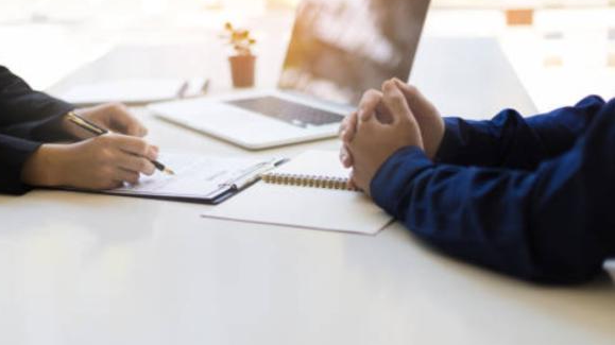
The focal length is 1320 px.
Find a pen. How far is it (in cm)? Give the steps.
Position in the image: (103, 132)
Endpoints: (67, 114), (174, 174)
Size in the image = √((174 - 67)² + (174 - 114)²) = 123 px
True size ≈ 14.9 cm
Distance = focal length × true size / size in the image = 1320 × 14.9 / 123 = 159.9 cm
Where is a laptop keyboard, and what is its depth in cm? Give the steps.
Position in the image: (288, 111)
Endpoints: (226, 102), (340, 121)
Size in the image = √((340 - 226)² + (121 - 102)²) = 116 px
True size ≈ 16.0 cm
Distance = focal length × true size / size in the image = 1320 × 16.0 / 116 = 182.1 cm
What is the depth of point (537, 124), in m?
1.48
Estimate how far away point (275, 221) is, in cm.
135.3
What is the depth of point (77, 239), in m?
1.33
